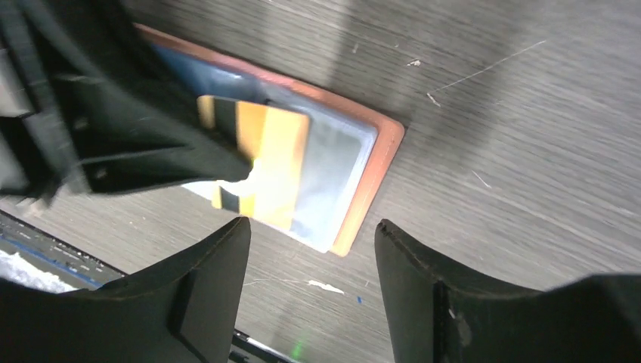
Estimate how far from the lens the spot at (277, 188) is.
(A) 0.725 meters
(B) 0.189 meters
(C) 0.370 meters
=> B
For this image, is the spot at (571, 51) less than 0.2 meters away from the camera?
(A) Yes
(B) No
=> A
